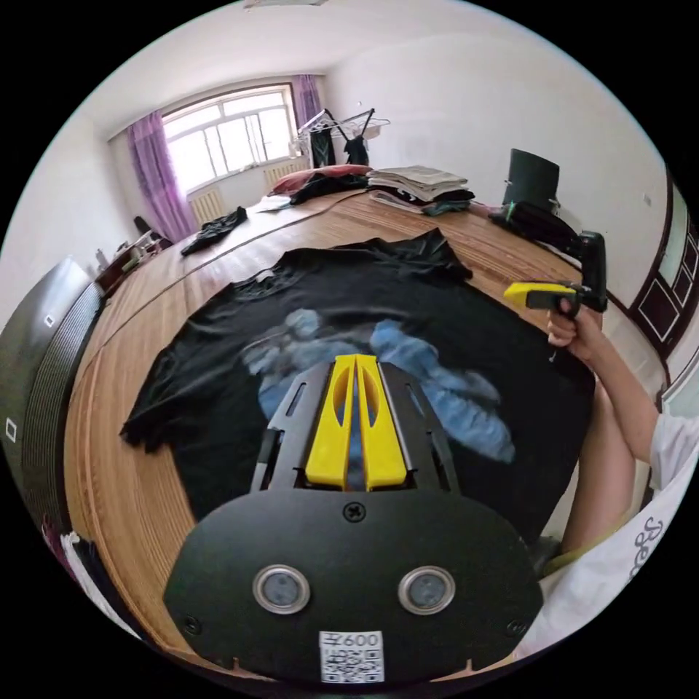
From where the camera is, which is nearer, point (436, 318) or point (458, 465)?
point (458, 465)

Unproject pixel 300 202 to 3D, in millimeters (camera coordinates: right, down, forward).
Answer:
(-374, -1054, 1147)

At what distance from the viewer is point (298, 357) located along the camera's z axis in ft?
1.281

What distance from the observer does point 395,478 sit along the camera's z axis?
62mm

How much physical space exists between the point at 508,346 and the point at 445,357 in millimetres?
157

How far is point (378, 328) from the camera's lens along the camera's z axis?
0.418 meters

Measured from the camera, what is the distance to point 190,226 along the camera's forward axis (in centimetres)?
280.9

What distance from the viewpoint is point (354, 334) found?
411 mm

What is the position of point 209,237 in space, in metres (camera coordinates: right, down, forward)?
(-0.870, -0.712, 0.922)

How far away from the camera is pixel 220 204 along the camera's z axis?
3.136 meters

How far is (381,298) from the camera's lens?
479 millimetres

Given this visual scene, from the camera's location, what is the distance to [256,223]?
1015 mm

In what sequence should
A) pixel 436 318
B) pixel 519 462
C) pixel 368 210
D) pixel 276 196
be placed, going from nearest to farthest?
pixel 519 462 → pixel 436 318 → pixel 368 210 → pixel 276 196

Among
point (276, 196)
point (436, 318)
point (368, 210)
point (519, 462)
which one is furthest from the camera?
point (276, 196)

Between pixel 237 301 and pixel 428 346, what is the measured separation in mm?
523

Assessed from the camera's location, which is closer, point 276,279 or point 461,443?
point 461,443

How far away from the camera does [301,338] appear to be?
0.420 m

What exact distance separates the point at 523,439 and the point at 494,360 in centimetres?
16.1

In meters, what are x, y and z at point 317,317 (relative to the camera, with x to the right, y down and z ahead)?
(-0.085, -0.088, 0.453)

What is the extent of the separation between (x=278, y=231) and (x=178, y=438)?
3.121 feet

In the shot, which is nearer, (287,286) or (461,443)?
(461,443)

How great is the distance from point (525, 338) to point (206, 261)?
1.243 meters

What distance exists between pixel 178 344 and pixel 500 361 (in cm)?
78.4
